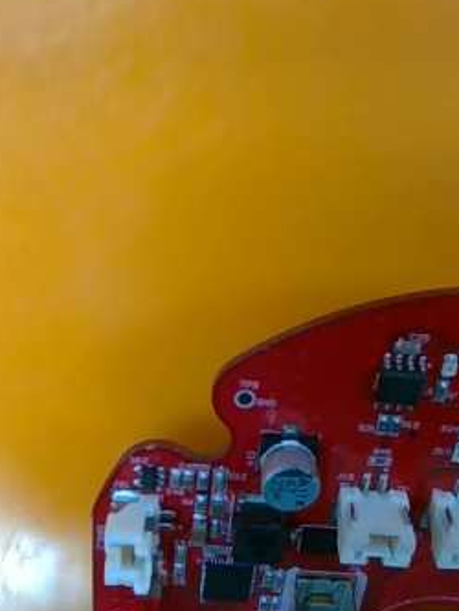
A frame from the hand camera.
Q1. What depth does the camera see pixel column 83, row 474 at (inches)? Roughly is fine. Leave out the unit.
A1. 4

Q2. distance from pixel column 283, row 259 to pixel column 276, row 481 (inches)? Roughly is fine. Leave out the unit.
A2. 1

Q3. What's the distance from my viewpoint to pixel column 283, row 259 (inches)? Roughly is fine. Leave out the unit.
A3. 3

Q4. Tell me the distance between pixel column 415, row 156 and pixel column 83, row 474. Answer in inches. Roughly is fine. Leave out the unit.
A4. 2

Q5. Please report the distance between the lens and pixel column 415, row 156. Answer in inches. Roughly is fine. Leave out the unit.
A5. 3

